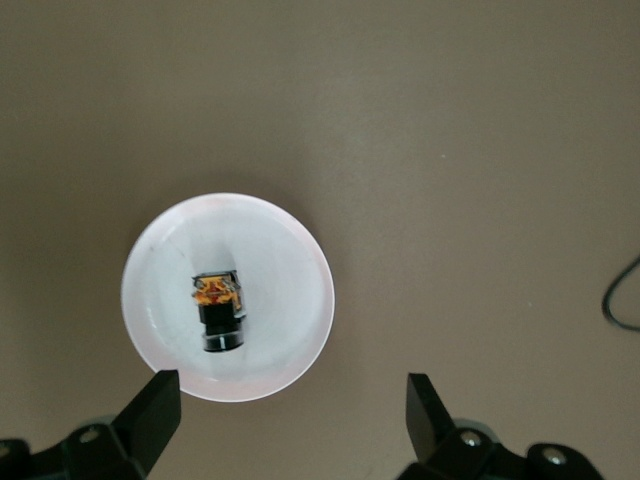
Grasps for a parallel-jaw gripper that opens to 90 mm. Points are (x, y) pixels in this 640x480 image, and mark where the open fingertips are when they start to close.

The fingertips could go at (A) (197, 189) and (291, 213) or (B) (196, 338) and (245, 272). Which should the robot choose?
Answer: B

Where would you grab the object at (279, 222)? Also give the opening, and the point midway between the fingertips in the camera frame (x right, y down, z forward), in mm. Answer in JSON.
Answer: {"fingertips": [[182, 284], [263, 307]], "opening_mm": 75, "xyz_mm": [-89, 49, 348]}

